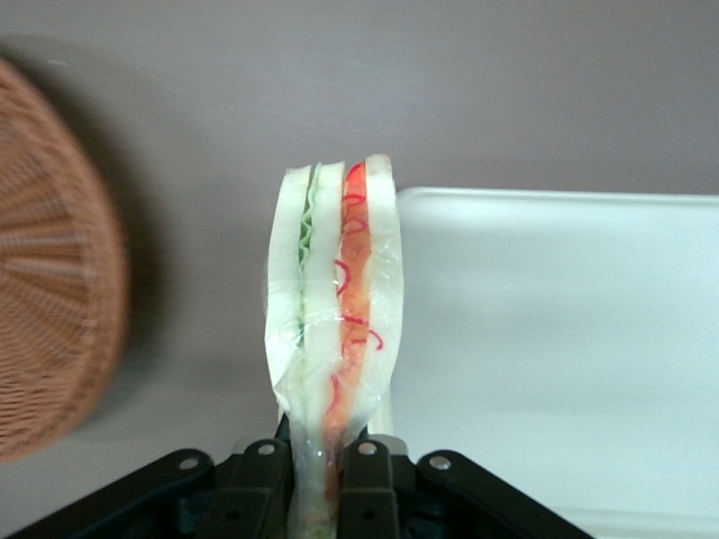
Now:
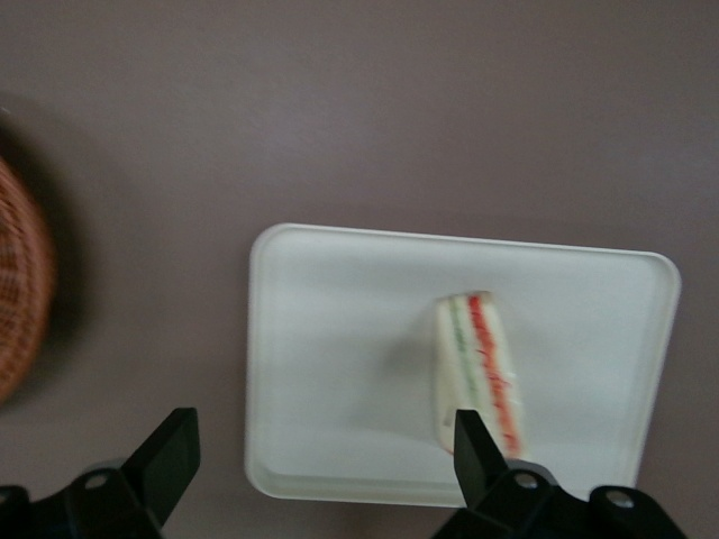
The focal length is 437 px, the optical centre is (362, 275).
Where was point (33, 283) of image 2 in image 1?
[104, 279]
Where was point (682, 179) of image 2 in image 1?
out of view
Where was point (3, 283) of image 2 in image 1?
[69, 281]
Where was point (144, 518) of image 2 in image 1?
on the gripper
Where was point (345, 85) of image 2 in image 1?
out of view
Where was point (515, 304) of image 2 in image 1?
out of view
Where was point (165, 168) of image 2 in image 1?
[252, 123]
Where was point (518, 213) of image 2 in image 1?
out of view
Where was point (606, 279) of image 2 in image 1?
out of view
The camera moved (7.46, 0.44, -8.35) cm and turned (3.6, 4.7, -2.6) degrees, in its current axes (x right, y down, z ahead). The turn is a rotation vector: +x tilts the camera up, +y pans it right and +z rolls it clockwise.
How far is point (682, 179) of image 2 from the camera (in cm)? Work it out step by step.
Match in image 1: out of view, so can't triangulate
Depth by eye ≈ 37.5 cm
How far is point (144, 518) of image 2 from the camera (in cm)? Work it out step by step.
Match in image 1: it moves with the camera, so can't triangulate
Depth by eye ≈ 8.5 cm
